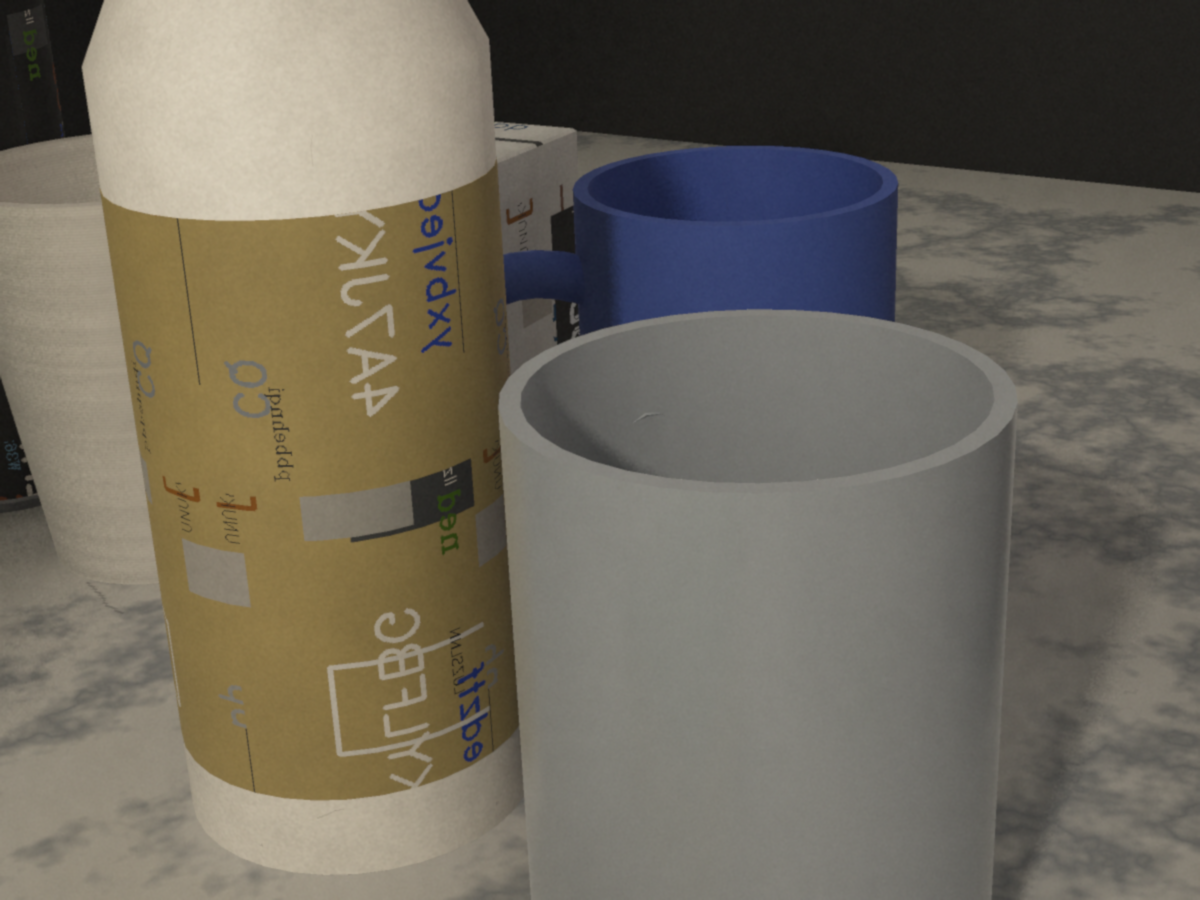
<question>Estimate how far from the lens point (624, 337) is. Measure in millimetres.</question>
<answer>270</answer>
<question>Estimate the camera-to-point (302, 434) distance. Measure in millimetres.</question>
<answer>272</answer>
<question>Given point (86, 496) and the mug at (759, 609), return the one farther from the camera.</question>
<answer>point (86, 496)</answer>
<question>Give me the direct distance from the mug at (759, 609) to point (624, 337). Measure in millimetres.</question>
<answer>66</answer>
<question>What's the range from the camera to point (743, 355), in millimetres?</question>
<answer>276</answer>
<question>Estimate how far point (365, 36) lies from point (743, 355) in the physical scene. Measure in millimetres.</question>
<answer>75</answer>
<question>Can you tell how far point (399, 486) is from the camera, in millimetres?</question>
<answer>280</answer>
